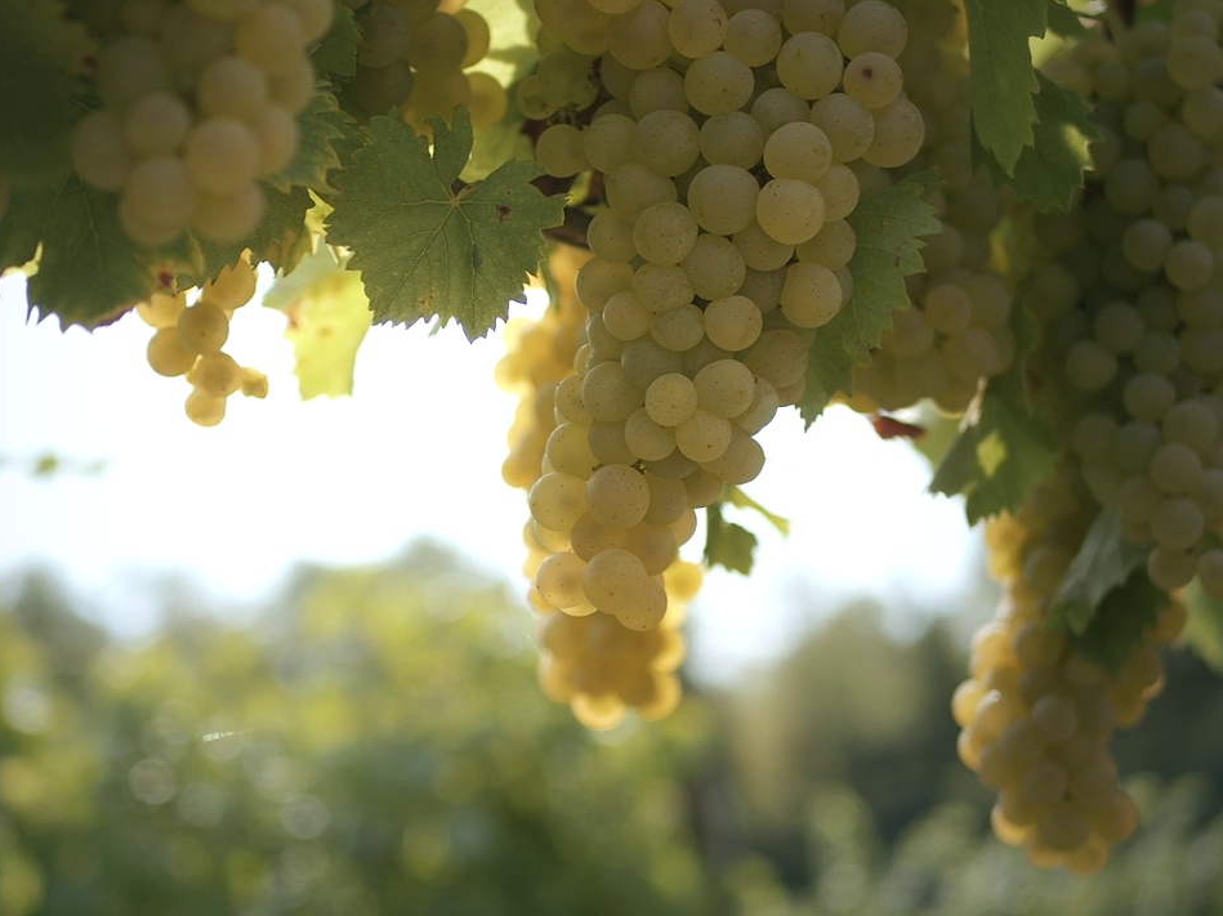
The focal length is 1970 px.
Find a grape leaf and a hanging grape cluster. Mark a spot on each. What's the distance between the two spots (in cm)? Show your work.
Grape leaf: at (874, 286), depth ~ 42.4 cm
Hanging grape cluster: at (202, 340), depth ~ 44.2 cm
Offset in the image plane ~ 14.7 cm
Depth offset = 44.2 - 42.4 = 1.8 cm
Total distance = sqrt(offset in the image plane**2 + depth offset**2) = sqrt(14.7**2 + 1.8**2) = 14.8 cm
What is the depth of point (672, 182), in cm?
41.4
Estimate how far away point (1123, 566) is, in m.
0.520
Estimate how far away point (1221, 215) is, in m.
0.510
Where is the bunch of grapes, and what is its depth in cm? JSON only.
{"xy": [590, 635], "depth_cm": 54.1}
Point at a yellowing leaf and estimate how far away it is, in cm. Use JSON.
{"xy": [324, 322], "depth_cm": 55.6}
